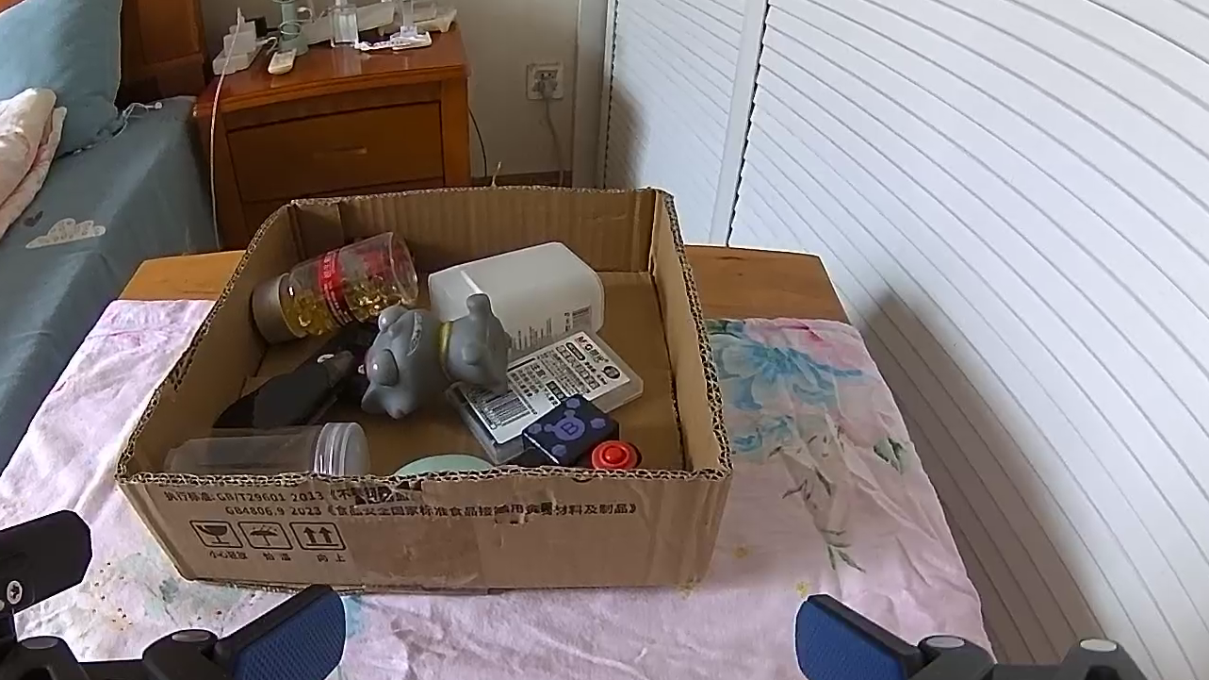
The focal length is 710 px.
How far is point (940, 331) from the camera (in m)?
0.50
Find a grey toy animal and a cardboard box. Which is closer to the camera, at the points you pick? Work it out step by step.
Grey toy animal: at (416, 355), depth: about 32.4 cm
Cardboard box: at (510, 525), depth: about 26.7 cm
Depths: 26.7 < 32.4
Answer: cardboard box
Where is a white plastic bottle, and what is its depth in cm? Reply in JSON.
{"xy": [547, 295], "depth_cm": 37.4}
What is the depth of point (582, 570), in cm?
29.0
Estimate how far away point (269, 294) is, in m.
0.37
